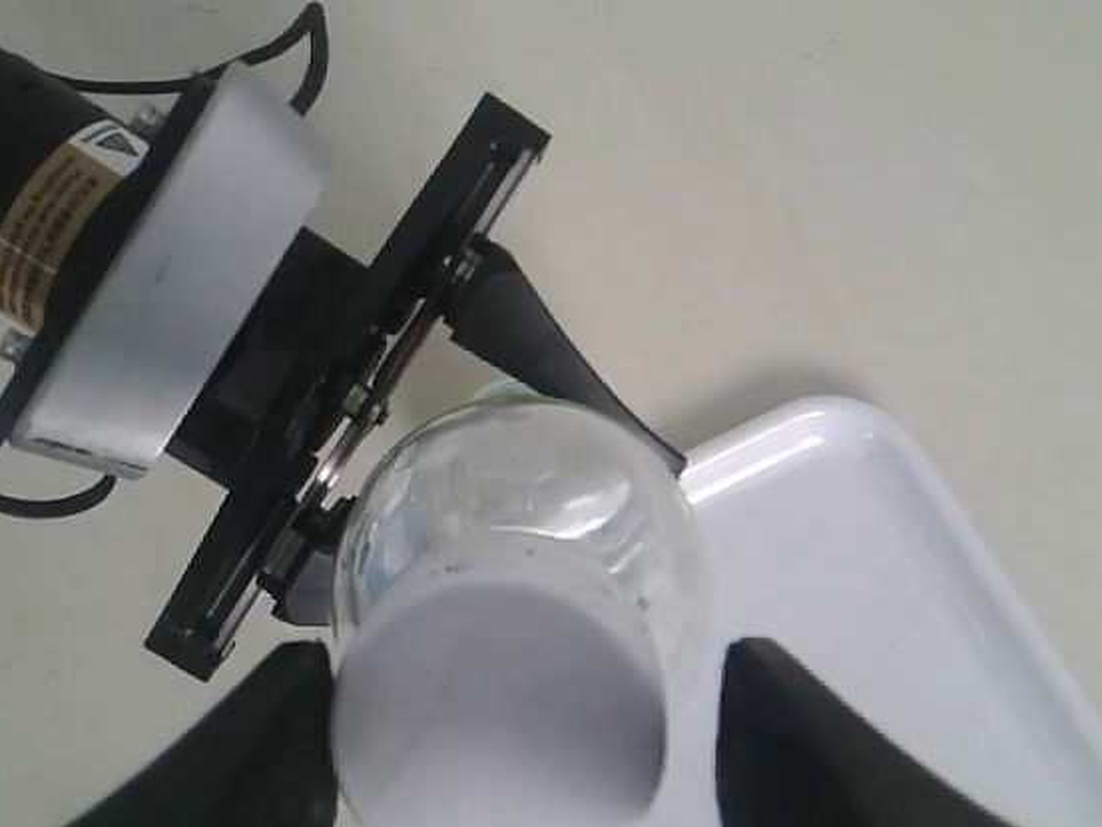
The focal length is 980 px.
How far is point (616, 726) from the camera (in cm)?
10.1
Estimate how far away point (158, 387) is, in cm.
16.4
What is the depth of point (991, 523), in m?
0.33
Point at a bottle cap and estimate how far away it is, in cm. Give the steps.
Location: (499, 740)
Endpoints: (335, 716), (664, 716)
Span in pixels = 664 - 335 = 329 px
Real span ≈ 3.4 cm
Depth = focal length · real span / span in pixels = 980 · 3.4 / 329 = 10.1 cm
